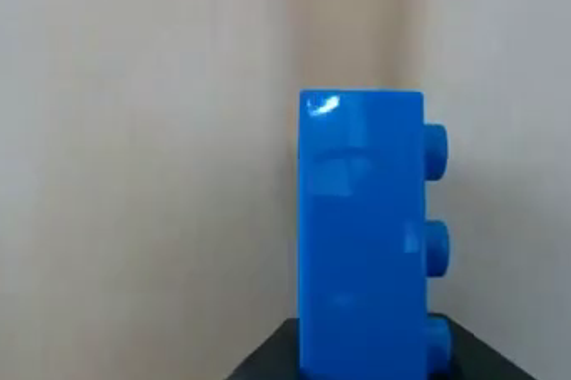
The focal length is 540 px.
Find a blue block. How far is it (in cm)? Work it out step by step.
Position in the image: (374, 248)
Opposite edges: (298, 302), (426, 302)
Span in the image = 426 - 298 = 128 px
Physical span ≈ 1.9 cm
Depth = focal length * physical span / span in the image = 540 * 1.9 / 128 = 8.0 cm
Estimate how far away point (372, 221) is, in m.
0.081
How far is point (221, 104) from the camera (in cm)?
11.3
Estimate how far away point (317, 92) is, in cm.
8.4
